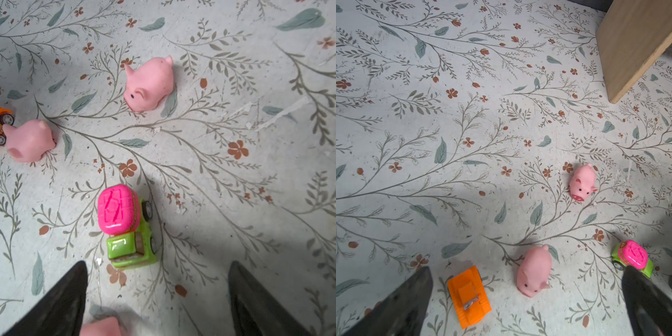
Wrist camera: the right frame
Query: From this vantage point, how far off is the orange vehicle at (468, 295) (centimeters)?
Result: Depth: 16.9 centimeters.
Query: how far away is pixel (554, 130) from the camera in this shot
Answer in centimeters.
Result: Its depth is about 29.8 centimeters.
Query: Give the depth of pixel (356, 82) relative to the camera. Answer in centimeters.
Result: The depth is 27.2 centimeters.
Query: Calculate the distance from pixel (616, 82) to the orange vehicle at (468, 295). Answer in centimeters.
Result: Roughly 38.1 centimeters.
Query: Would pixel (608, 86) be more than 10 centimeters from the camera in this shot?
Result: yes
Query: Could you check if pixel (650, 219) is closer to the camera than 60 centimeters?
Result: yes
